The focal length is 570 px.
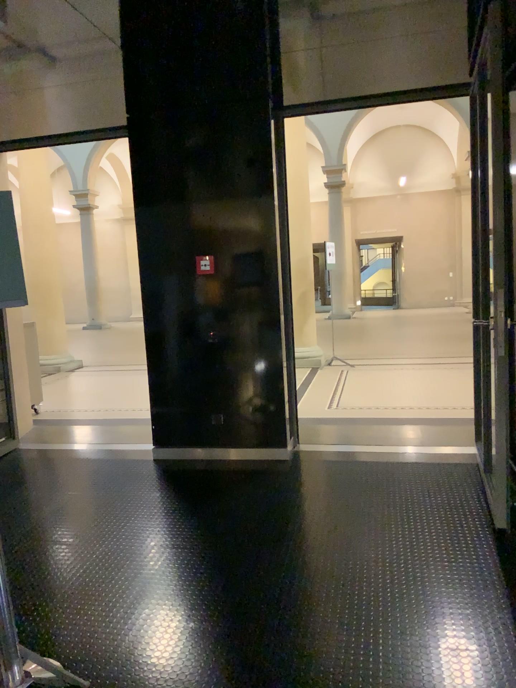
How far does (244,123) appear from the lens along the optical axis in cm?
399

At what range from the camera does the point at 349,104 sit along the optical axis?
4.14 metres

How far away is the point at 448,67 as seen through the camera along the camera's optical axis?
411cm

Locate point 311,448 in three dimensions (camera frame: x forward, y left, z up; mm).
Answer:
(4719, -454, -930)

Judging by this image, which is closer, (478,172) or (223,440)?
(478,172)

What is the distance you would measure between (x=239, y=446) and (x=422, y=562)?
2.05 m

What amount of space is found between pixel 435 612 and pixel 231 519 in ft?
4.26

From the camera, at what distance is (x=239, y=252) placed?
4.14 metres

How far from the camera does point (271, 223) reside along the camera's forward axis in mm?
4023

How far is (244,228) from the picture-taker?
4082 millimetres

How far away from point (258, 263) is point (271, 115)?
3.36 feet

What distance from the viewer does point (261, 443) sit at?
4.50 m

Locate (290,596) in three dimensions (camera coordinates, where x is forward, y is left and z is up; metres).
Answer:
(2.54, -0.15, -1.16)

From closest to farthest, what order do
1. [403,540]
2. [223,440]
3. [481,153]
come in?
[403,540] < [481,153] < [223,440]

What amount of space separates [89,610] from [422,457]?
2.71m

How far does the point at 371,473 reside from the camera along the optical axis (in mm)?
3861

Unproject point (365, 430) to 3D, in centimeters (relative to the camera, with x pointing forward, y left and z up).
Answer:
(485, -92, -80)

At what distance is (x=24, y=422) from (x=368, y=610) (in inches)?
128

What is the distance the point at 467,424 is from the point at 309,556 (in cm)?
232

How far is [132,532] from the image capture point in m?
3.22

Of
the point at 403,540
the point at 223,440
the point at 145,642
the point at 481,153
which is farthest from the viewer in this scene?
the point at 223,440

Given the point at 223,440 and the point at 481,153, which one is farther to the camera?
the point at 223,440

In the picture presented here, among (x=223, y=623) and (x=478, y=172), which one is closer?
(x=223, y=623)
